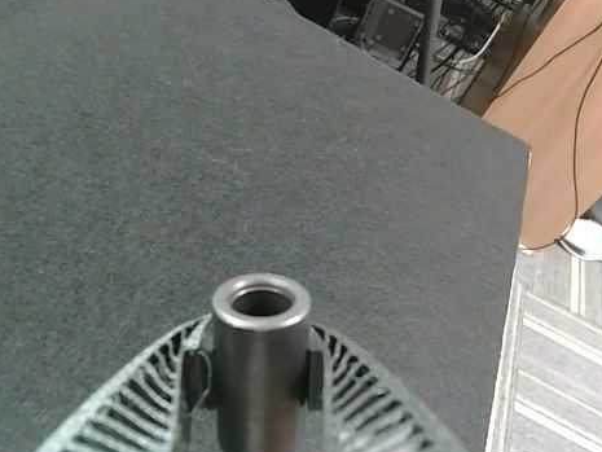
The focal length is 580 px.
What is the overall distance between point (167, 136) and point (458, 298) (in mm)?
162

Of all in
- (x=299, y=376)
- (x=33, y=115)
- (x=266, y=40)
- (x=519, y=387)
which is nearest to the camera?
(x=299, y=376)

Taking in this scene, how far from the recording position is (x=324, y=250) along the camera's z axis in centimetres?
27.2

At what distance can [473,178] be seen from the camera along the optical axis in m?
0.350

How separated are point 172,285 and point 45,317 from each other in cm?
4.8

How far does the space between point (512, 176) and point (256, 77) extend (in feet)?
0.551

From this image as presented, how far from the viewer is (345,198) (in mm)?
300

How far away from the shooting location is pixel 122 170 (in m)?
0.264

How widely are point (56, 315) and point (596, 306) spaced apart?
1.319 m

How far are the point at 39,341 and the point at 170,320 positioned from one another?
46mm

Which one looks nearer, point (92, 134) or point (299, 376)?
point (299, 376)

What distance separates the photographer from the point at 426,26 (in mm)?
925

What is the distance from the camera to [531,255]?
133.9cm

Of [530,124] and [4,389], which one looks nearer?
[4,389]

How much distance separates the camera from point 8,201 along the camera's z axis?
0.767ft

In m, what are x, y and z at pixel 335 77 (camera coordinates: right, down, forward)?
(0.022, -0.094, 0.371)

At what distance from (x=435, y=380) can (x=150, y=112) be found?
0.186 m

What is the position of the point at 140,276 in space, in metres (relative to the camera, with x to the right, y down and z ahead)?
(-0.064, 0.020, 0.231)

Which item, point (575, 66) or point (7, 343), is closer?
point (7, 343)

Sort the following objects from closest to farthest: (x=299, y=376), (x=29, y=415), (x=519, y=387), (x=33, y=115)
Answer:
(x=299, y=376) → (x=29, y=415) → (x=33, y=115) → (x=519, y=387)

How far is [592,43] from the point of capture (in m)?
1.094

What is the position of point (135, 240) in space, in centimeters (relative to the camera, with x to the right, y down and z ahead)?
(-6.9, 0.6, 24.2)

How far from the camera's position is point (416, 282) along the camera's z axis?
278 millimetres
